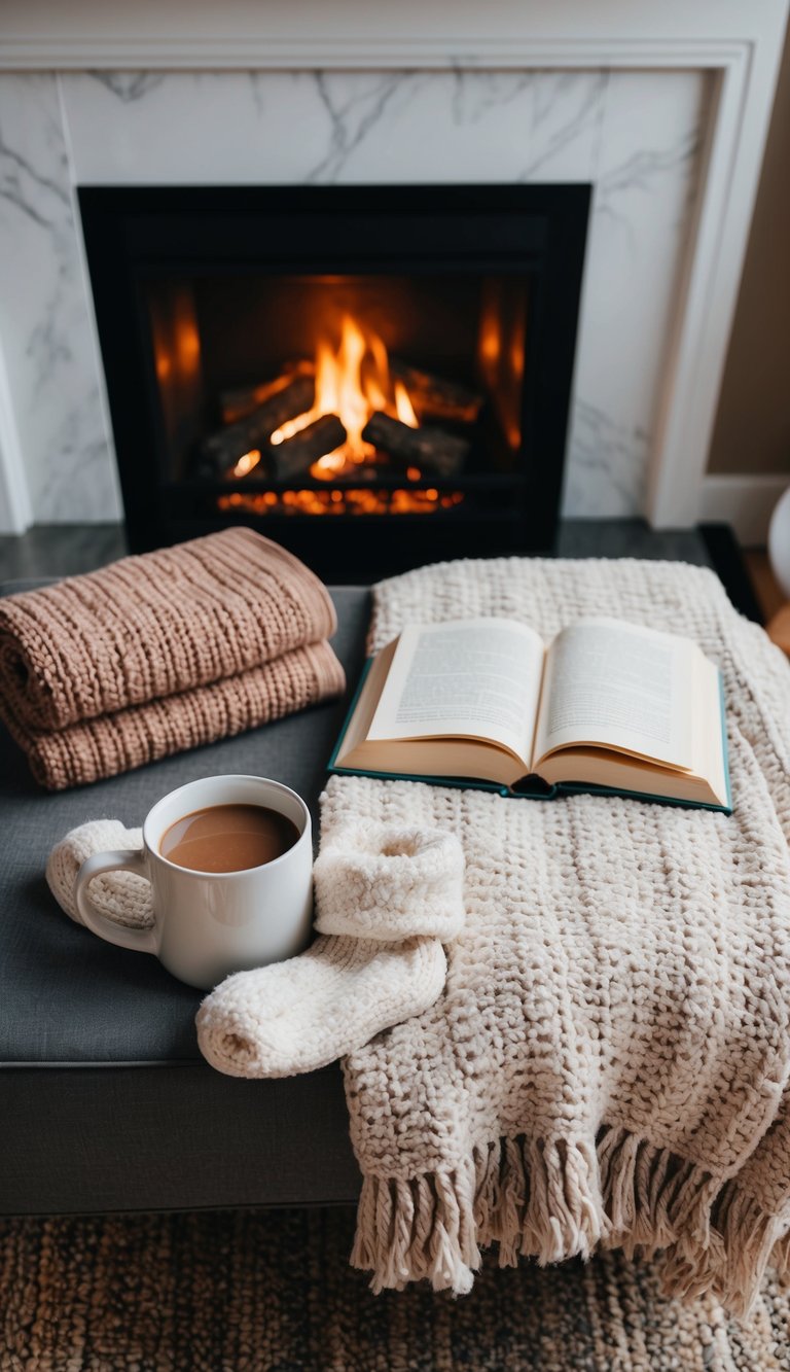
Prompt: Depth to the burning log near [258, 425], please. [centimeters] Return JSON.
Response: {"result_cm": 195.6}

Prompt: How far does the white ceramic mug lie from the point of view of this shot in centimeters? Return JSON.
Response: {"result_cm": 86.6}

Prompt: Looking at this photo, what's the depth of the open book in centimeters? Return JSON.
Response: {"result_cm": 106.8}

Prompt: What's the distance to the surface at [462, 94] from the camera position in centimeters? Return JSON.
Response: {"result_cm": 173.4}

